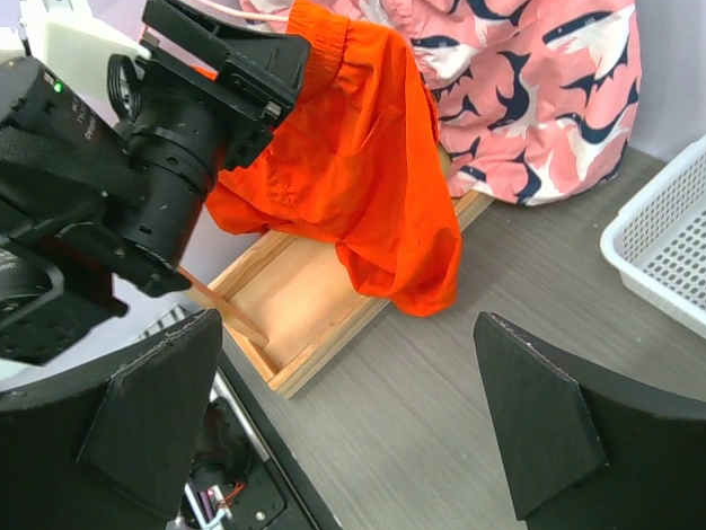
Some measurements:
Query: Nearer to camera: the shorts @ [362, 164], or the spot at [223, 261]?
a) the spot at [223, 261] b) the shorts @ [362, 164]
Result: b
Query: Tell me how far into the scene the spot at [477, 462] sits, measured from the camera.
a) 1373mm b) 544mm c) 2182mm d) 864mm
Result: b
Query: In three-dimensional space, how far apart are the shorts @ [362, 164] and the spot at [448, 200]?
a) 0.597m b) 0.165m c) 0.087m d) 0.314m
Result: c
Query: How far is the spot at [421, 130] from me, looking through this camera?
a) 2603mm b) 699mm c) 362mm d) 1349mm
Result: c
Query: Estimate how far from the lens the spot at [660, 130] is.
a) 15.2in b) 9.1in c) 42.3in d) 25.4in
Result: d
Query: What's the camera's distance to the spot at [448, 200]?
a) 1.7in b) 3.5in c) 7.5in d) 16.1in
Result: d
